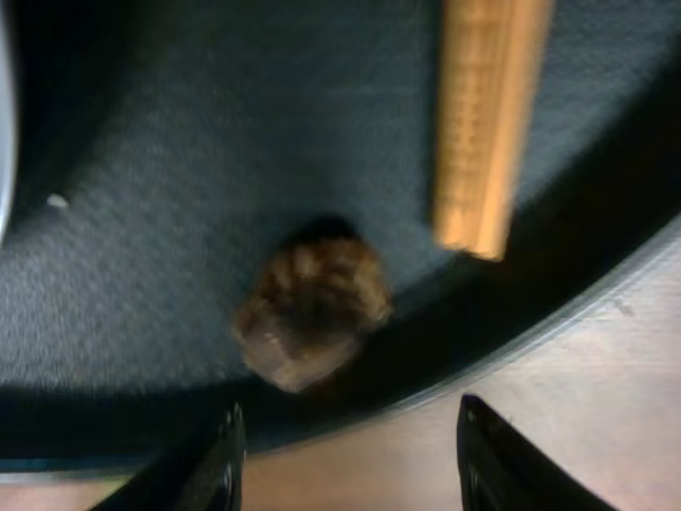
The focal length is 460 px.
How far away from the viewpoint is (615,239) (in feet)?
0.358

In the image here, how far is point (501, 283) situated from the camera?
121 millimetres

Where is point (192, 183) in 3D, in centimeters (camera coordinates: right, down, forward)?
(-3.4, -1.7, 10.7)

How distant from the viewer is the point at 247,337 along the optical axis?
0.368ft

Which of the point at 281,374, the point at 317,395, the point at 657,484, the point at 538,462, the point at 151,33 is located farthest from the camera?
the point at 657,484

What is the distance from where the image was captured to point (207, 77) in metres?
0.095

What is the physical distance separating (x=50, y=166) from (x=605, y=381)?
7.08 inches

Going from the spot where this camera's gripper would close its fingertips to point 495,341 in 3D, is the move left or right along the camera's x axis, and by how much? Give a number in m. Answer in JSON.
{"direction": "right", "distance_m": 0.038}

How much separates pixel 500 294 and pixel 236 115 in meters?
0.079

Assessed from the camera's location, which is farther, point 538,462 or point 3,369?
point 3,369

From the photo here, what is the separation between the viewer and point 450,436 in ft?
0.559

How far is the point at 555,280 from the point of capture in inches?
4.52

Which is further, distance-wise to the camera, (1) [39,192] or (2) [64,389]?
(2) [64,389]

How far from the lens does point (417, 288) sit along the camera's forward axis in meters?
0.128

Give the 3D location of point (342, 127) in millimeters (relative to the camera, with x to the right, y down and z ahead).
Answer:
(1, -28, 101)

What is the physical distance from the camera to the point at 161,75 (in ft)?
0.308

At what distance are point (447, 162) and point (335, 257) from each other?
34 mm

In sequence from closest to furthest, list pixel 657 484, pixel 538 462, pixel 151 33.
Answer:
pixel 538 462, pixel 151 33, pixel 657 484

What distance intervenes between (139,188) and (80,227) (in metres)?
0.019

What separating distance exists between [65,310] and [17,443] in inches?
1.94

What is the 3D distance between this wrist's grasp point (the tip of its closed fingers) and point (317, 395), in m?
0.040

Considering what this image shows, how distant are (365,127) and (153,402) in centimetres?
10.7

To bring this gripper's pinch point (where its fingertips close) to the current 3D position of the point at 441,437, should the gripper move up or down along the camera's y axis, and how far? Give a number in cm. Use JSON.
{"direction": "down", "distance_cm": 3.4}

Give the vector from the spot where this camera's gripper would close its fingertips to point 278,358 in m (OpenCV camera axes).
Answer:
(-0.017, -0.010, 0.015)

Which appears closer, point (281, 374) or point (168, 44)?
point (168, 44)

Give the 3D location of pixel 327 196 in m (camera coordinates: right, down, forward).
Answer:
(-0.003, -0.014, 0.111)

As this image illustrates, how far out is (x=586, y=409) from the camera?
168 mm
